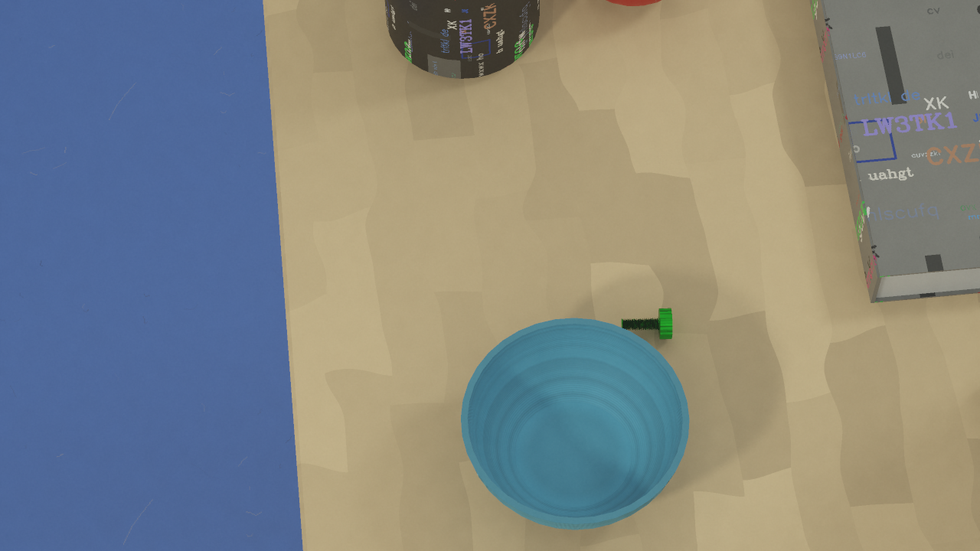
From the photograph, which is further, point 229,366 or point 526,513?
point 229,366

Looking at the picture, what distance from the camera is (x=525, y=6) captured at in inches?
45.54

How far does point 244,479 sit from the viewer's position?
1.791m

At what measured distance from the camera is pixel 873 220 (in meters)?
1.117

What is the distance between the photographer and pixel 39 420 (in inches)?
71.54

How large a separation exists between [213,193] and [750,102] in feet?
2.663

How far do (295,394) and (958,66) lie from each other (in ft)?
1.171

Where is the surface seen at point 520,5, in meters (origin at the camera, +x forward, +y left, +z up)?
(1.150, -0.015, 0.130)

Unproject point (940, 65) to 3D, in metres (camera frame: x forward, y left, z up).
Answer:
(1.159, -0.218, 0.102)

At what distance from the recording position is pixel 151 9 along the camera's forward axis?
200.2 centimetres

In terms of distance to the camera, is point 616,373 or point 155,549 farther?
point 155,549

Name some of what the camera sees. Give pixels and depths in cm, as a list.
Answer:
- bowl [575,422]: 109.2 cm

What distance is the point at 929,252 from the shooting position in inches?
43.65

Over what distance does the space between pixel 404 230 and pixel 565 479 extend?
0.152 m

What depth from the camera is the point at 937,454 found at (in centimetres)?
108.7

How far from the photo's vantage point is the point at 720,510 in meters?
1.075

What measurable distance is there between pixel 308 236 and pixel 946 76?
317mm

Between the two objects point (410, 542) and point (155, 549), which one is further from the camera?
point (155, 549)
